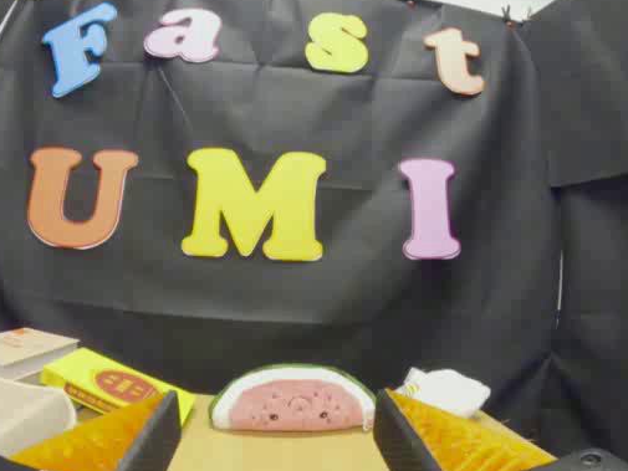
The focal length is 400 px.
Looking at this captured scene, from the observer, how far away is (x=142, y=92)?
993 millimetres

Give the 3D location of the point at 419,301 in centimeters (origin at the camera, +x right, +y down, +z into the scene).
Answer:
(27.7, 19.9, 101.4)

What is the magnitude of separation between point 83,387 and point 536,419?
4.061 feet

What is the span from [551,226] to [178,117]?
113.0cm

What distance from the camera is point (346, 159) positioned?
1.044 m

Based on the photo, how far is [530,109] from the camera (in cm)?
109.4

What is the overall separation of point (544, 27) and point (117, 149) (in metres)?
1.471

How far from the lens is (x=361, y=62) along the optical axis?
109.3 cm

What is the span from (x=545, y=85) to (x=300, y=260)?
1.035 metres

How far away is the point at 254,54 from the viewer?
3.456ft

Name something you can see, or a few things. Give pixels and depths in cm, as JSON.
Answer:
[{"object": "yellow box", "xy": [108, 379], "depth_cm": 61.6}, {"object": "tan book", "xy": [13, 351], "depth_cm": 57.3}, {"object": "wooden tabletop", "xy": [284, 470], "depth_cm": 50.3}, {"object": "watermelon-slice toy", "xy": [294, 398], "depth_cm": 63.3}, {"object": "white crumpled cloth", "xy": [448, 390], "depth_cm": 65.4}]

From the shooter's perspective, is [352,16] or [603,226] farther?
[352,16]

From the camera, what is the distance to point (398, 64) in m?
1.106

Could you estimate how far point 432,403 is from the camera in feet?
2.099

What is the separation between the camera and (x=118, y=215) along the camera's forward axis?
944 mm

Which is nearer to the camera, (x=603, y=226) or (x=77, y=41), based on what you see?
(x=603, y=226)

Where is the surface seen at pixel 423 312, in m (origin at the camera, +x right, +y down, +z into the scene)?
(0.288, 0.234, 1.012)
